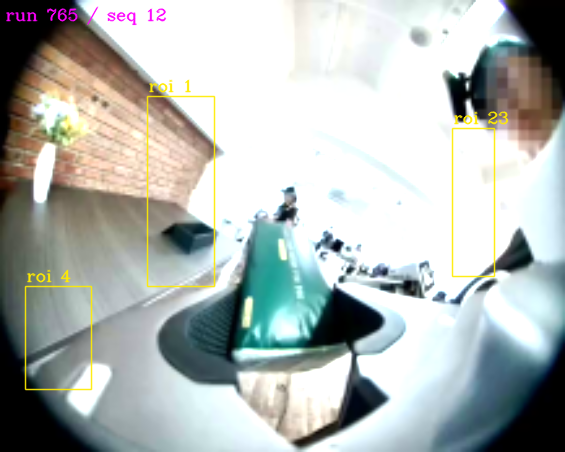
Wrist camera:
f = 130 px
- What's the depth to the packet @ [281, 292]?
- It's about 9.6 centimeters away.
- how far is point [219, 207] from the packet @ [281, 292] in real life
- It's about 128.1 centimeters.
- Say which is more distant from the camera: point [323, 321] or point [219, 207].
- The more distant is point [219, 207].
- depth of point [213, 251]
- Point [213, 251] sits about 54.5 centimeters away.
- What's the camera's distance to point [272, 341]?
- It's 6.7 centimeters away.
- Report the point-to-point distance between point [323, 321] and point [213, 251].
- About 57.4 centimeters apart.
